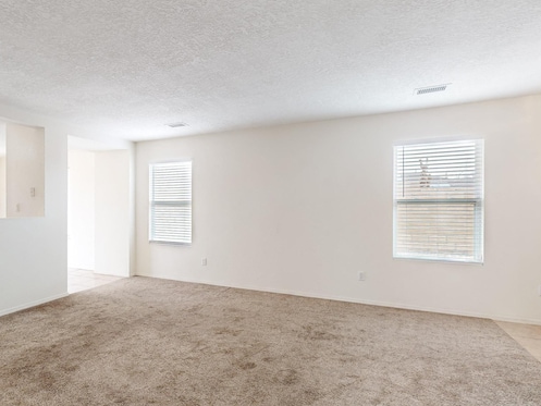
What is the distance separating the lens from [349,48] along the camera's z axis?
8.47 feet

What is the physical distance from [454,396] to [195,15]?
315 centimetres

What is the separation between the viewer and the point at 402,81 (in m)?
3.29

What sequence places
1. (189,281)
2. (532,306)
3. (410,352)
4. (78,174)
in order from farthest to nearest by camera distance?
1. (78,174)
2. (189,281)
3. (532,306)
4. (410,352)

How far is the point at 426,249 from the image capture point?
4201mm

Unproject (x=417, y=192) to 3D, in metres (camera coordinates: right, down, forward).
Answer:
(1.92, -0.14, 4.25)

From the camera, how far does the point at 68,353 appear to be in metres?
2.72

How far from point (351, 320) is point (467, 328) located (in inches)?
48.7

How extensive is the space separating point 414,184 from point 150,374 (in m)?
3.75

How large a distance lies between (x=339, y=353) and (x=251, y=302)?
1795 millimetres

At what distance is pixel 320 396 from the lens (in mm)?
2182

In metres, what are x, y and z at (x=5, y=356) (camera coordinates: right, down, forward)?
(-2.35, 1.37, 2.63)

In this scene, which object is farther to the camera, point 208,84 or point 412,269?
point 412,269

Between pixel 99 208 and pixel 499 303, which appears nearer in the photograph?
pixel 499 303

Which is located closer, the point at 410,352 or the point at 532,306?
the point at 410,352

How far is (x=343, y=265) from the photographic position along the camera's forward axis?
4561 millimetres

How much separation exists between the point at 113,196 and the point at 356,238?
15.0 ft

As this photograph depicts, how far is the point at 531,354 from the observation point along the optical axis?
9.77 feet

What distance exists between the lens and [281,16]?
210 centimetres

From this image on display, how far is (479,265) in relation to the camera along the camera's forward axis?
13.0 ft

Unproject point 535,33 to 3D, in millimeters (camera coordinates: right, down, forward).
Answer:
(1941, -1249, 2445)

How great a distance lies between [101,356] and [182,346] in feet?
2.30

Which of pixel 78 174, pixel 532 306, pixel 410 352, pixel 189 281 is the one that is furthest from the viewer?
pixel 78 174
